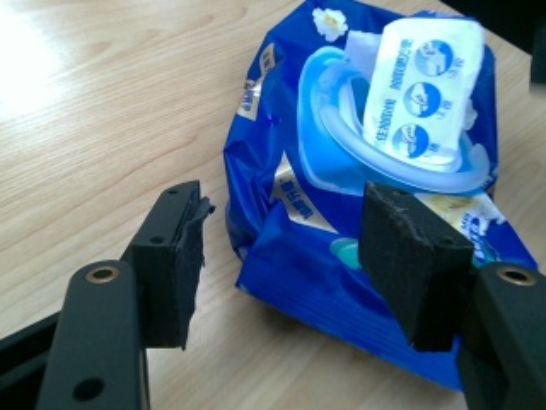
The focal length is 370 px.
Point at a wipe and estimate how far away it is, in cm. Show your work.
Location: (432, 46)
Edge pixels: (373, 78), (468, 99)
Span in the image = √((468 - 373)² + (99 - 78)²) = 97 px
Actual span ≈ 3.8 cm
Distance from the camera = focal length · actual span / span in the image = 370 · 3.8 / 97 = 14.5 cm
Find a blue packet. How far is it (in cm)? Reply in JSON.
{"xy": [302, 164], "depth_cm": 14.9}
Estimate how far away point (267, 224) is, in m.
0.136
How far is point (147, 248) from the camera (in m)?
0.073
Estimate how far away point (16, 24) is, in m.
0.225
